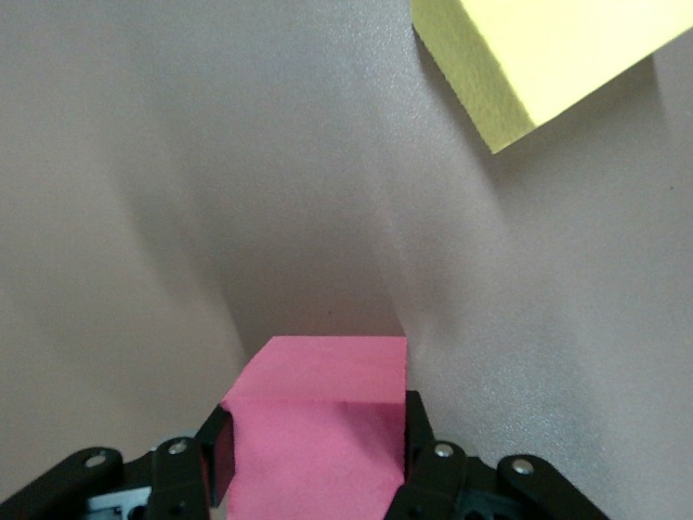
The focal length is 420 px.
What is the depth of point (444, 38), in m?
0.133
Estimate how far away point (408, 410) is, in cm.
14.2
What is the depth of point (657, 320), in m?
0.161
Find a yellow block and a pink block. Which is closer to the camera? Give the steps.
Yellow block: at (518, 60), depth ≈ 10.3 cm
Pink block: at (316, 403), depth ≈ 12.4 cm
Comparison: 10.3 < 12.4
Closer: yellow block
